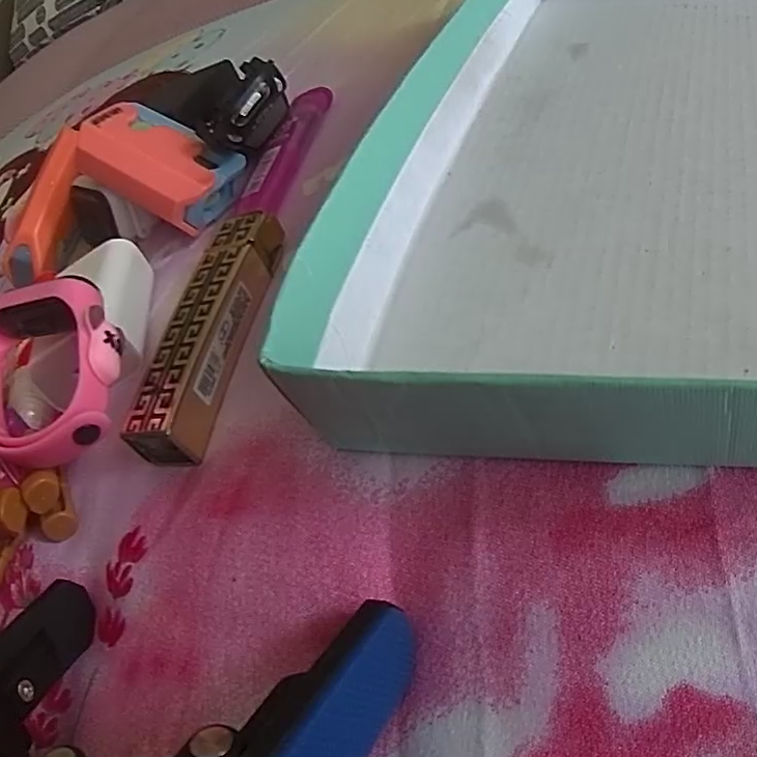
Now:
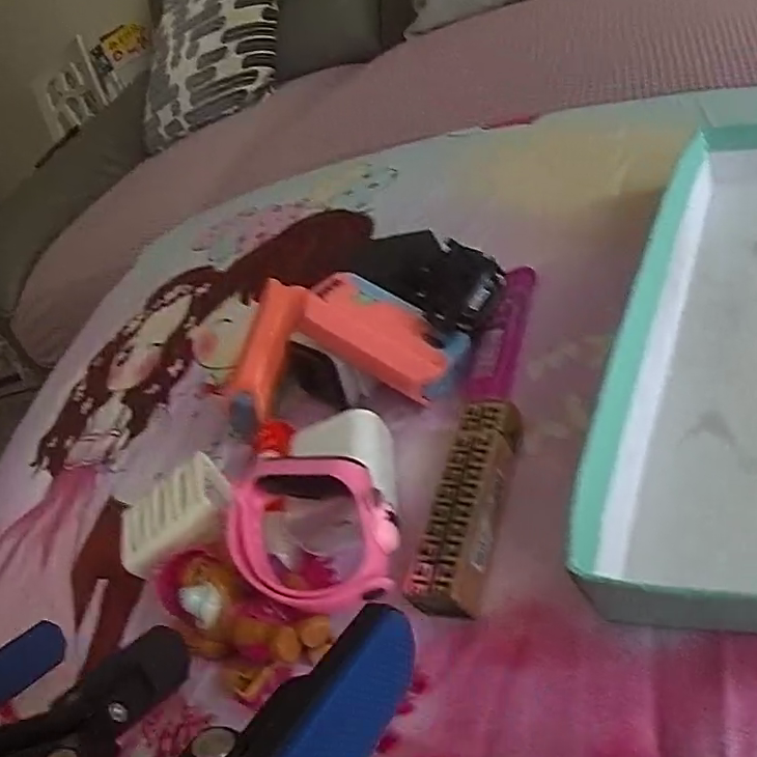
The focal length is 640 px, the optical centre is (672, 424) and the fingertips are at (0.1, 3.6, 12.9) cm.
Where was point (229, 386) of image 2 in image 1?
[13, 245]
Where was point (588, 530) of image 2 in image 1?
[302, 321]
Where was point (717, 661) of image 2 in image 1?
[467, 500]
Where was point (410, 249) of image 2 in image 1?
[207, 83]
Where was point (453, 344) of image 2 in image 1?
[227, 165]
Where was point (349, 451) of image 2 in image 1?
[87, 275]
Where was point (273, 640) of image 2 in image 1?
out of view
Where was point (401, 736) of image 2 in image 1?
[125, 620]
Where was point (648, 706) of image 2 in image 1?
[381, 567]
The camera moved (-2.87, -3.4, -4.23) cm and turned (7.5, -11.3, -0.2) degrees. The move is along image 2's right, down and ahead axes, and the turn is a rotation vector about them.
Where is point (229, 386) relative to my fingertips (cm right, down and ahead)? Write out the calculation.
Match in image 1: (13, 245)
Lens distortion: too large to triangulate
Estimated depth ≈ 23.8 cm
Right of the camera ≈ -20.0 cm
Down from the camera ≈ -1.7 cm
Offset = (right, down, depth) − fingertips = (-20.0, -1.7, 23.8) − (0.1, 3.6, 12.9) = (-20.1, -5.3, 10.9) cm
Between the fingers? no
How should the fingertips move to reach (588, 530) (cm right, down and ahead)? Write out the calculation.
Match in image 1: (302, 321)
Lens distortion: too large to triangulate
Estimated depth ≈ 17.2 cm
Right of the camera = (x − centre x) × depth ÷ focal length = (588 − 672) × 17.2 ÷ 640 = -2.3 cm
Down from the camera = (y − centre y) × depth ÷ focal length = (530 − 424) × 17.2 ÷ 640 = 2.8 cm
Offset = (right, down, depth) − fingertips = (-2.3, 2.8, 17.2) − (0.1, 3.6, 12.9) = (-2.4, -0.8, 4.3) cm
Between the fingers? no
